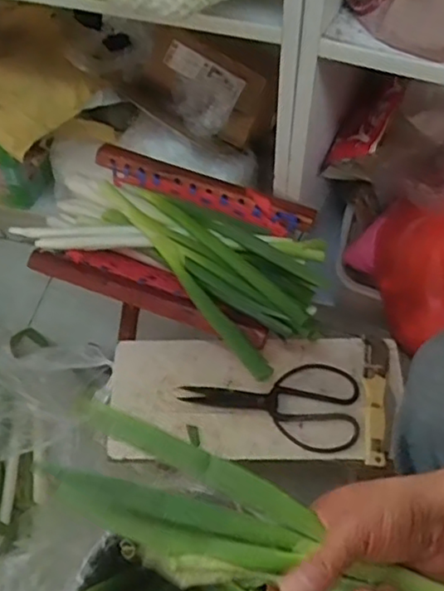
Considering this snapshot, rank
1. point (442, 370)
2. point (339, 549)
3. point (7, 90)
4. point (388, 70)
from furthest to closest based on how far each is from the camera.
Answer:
point (7, 90), point (388, 70), point (442, 370), point (339, 549)

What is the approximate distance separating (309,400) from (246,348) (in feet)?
0.377

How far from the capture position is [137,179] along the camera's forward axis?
2.705 ft

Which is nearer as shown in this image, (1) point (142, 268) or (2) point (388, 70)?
(2) point (388, 70)

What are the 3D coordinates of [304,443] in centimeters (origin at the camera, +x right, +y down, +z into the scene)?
(9.5, 16.9, 72.9)

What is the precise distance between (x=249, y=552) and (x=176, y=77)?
659mm

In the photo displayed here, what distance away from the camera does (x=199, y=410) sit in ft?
2.445

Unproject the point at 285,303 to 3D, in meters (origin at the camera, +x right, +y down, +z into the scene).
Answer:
(0.069, 0.009, 0.683)

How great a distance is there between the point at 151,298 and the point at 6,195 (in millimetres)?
438

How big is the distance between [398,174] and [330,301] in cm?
29.0

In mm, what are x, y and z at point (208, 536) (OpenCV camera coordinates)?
(-10, 174, 457)

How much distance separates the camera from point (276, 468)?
725 millimetres

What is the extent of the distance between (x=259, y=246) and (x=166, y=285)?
121mm

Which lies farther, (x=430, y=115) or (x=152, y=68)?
(x=152, y=68)

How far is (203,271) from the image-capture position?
720mm

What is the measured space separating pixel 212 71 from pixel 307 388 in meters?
0.445

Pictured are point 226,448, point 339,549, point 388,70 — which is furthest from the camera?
point 226,448

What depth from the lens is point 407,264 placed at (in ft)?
2.562

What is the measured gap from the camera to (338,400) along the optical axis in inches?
29.51

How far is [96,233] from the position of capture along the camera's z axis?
76.7 cm

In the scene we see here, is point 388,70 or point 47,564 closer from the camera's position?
point 388,70

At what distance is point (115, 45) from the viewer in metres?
0.936

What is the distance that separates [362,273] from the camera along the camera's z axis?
2.943 feet
